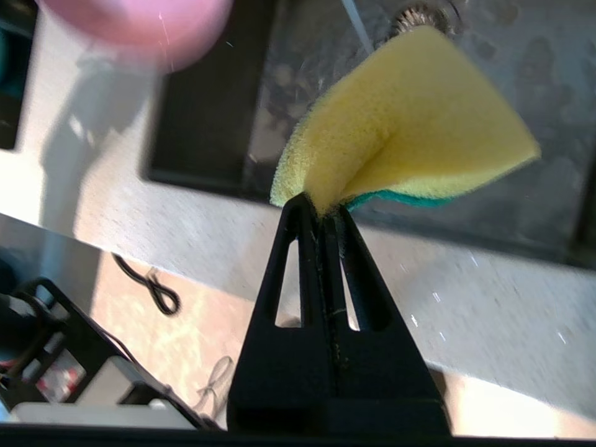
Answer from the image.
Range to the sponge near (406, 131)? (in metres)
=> ~0.124 m
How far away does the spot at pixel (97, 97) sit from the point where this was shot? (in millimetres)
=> ~545 mm
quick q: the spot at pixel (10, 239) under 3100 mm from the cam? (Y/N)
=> Y
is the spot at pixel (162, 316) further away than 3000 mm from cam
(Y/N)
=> N
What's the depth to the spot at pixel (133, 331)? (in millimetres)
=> ~1689 mm
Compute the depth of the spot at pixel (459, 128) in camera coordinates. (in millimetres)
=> ~127 mm
